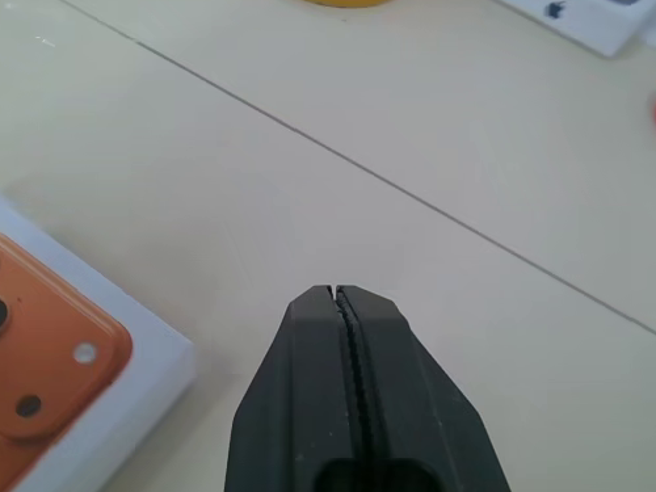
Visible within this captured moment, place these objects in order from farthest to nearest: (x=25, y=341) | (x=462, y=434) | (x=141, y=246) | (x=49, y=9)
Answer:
(x=49, y=9)
(x=141, y=246)
(x=25, y=341)
(x=462, y=434)

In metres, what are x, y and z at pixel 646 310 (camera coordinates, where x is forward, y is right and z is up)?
(0.232, 0.137, -0.028)

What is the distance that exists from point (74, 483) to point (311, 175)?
159 millimetres

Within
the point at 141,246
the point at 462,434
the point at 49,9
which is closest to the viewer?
the point at 462,434

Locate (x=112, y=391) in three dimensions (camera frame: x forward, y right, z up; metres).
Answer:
(0.141, -0.061, -0.041)

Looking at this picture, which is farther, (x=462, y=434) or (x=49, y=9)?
(x=49, y=9)

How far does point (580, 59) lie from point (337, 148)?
19.0 cm

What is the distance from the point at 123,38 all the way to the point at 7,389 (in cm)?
21.0

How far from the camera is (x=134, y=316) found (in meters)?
0.156

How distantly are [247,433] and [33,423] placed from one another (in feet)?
0.325

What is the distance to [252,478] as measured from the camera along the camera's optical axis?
0.057 metres

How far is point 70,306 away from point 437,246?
0.150 metres

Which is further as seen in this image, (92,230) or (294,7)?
(294,7)

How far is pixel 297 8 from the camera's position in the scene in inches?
12.48

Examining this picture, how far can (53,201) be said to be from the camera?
0.680 ft

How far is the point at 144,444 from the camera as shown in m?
0.158

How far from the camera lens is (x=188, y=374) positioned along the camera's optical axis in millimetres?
165

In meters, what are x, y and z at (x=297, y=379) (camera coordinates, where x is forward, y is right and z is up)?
(0.066, -0.004, -0.017)

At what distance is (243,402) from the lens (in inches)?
2.62

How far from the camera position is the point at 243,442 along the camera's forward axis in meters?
0.061

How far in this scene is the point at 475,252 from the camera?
0.763 ft

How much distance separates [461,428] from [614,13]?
0.346m
